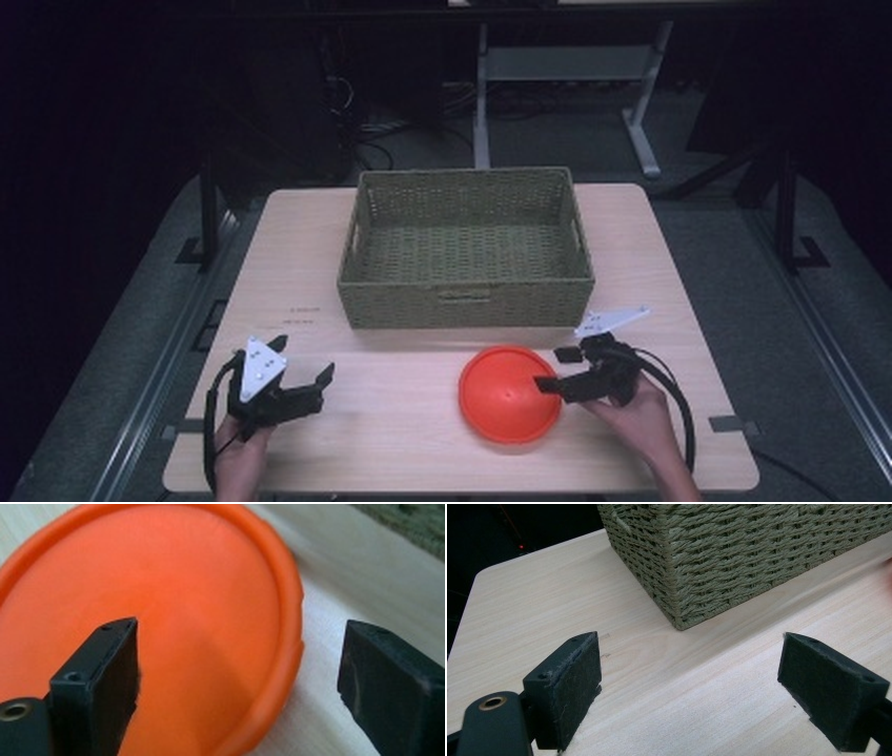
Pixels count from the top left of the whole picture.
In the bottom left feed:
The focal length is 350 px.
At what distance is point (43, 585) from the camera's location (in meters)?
0.165

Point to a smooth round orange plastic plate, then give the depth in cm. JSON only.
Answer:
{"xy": [170, 595], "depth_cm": 15.7}

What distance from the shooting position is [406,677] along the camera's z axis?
72 mm

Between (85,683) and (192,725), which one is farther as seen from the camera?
(192,725)

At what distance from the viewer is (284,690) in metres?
0.120

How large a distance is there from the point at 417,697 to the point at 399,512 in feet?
0.345

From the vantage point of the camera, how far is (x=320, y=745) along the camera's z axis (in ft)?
0.412

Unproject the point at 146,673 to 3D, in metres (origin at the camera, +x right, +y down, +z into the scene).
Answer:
(-0.033, 0.018, 0.146)

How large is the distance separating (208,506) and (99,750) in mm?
123

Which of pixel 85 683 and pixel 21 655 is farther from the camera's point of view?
pixel 21 655

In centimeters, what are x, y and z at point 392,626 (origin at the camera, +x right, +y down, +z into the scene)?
(6.7, -0.1, 13.9)

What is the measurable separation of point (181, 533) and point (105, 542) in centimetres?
4.0

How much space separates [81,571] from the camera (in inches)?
6.59

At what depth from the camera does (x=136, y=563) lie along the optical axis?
16.5 centimetres

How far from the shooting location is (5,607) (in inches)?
6.34

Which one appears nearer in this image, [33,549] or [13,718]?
[13,718]

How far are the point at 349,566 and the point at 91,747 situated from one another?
129 mm

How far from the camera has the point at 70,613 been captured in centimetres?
16.0
